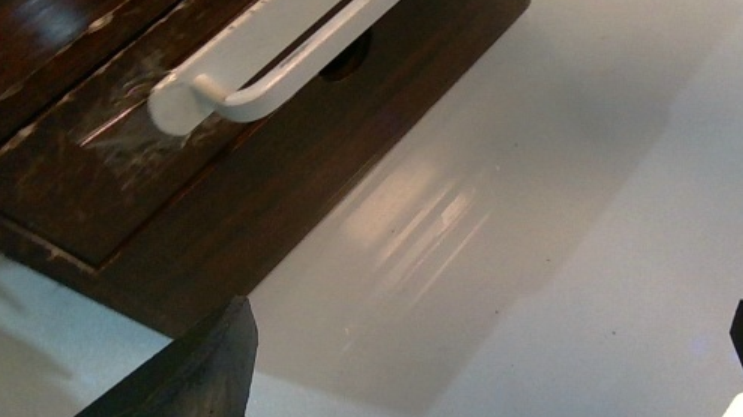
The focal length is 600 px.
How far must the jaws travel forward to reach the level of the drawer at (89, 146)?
13.0 centimetres.

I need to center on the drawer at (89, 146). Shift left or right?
Left.

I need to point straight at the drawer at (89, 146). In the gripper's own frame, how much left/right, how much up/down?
Left: 14.1 centimetres / down: 2.9 centimetres.

